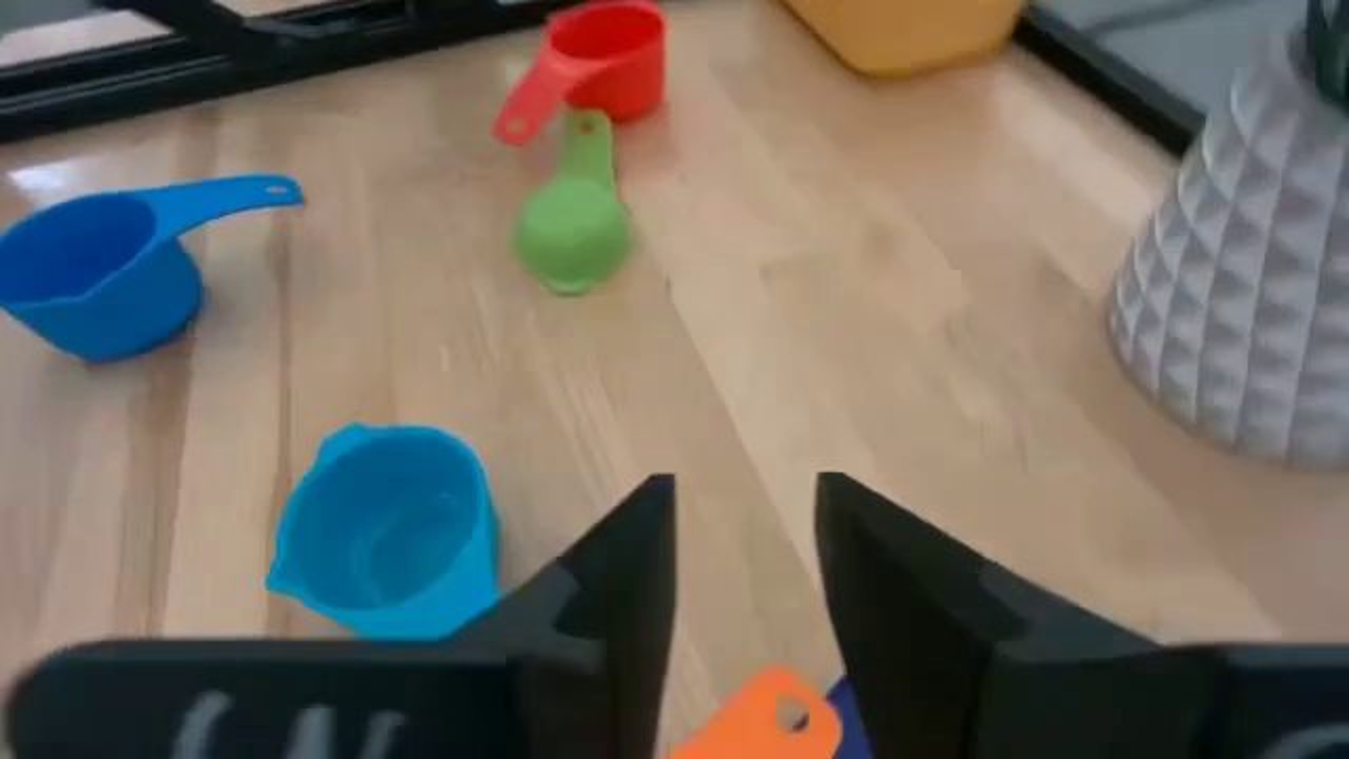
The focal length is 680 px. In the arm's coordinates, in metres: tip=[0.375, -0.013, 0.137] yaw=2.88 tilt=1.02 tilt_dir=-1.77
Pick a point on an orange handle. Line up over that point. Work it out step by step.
Orange handle: at (753, 713)
Where the gripper would land: (752, 708)
Gap right in the image ≈ 0.000 m
Gap up in the image ≈ -0.001 m
Image right, in the arm's axes = (cos(yaw), sin(yaw)) = (cos(2.88), sin(2.88)) = (-0.966, 0.259)
Image up, in the arm's axes = (-sin(yaw), cos(yaw)) = (-0.259, -0.966)
Move = gap right · image right + gap up · image up = 0.000 · (-0.966, 0.259) + (-0.001) · (-0.259, -0.966) = (0.000, 0.001) m
Goal = tip + move = (0.375, -0.013) + (0.000, 0.001) = (0.375, -0.012) m
Distance to move = √(0.000² + 0.001²) = 0.001 m
Lined up before moving (within 0.02 m)? 0.001 < 0.02, so yes
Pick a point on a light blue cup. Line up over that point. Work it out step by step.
Light blue cup: at (388, 526)
Where the gripper would land: (752, 708)
Gap right in the image ≈ -0.138 m
Gap up in the image ≈ 0.068 m
Image right, in the arm's axes = (cos(yaw), sin(yaw)) = (cos(2.88), sin(2.88)) = (-0.966, 0.259)
Image up, in the arm's axes = (-sin(yaw), cos(yaw)) = (-0.259, -0.966)
Move = gap right · image right + gap up · image up = -0.138 · (-0.966, 0.259) + 0.068 · (-0.259, -0.966) = (0.116, -0.101) m
Goal = tip + move = (0.375, -0.013) + (0.116, -0.101) = (0.491, -0.114) m
Distance to move = √(0.116² + (-0.101)²) = 0.154 m
Lined up before moving (within 0.02 m)? 0.154 ≥ 0.02, so no
